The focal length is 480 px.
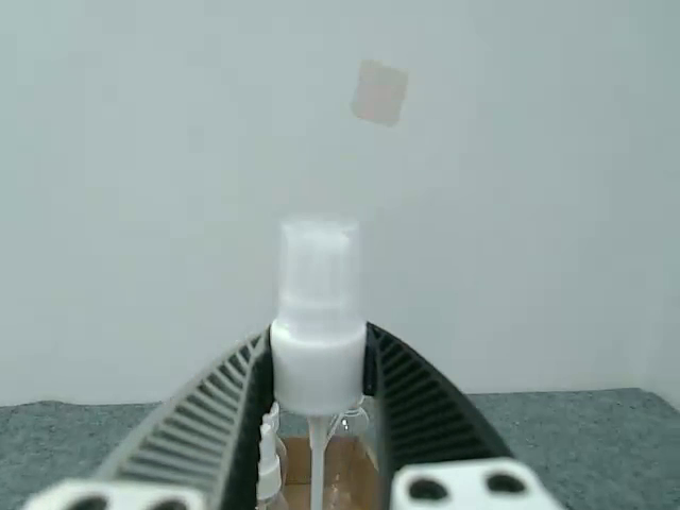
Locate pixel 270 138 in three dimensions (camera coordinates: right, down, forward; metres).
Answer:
(-0.070, -0.123, 0.495)

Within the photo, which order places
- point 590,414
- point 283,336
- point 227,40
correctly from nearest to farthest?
point 283,336 < point 227,40 < point 590,414

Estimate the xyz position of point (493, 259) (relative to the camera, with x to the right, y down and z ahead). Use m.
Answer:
(0.202, 0.003, 0.623)

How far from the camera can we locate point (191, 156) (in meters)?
0.48

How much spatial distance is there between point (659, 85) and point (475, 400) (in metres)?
0.48

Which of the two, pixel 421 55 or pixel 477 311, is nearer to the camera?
pixel 421 55

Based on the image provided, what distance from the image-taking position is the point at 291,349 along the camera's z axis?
116mm

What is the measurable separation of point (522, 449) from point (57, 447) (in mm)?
484

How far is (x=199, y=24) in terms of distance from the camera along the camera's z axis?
44.6cm

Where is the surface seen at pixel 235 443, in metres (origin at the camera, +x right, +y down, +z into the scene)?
(-0.018, 0.033, 0.086)

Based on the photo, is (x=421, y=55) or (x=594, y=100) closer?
(x=421, y=55)

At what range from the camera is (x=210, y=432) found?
0.09 meters

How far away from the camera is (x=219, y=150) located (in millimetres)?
483

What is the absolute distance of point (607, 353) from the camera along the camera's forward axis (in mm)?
737

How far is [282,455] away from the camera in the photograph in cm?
35.4

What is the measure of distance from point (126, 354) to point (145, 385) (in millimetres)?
42

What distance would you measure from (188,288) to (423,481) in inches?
18.60

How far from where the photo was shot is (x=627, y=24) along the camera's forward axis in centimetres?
58.0

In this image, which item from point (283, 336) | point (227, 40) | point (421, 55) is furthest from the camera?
point (421, 55)

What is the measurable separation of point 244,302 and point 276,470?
0.915ft

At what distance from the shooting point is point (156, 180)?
47.4 cm

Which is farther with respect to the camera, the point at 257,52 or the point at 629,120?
the point at 629,120

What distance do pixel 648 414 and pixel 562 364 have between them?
13.6 centimetres
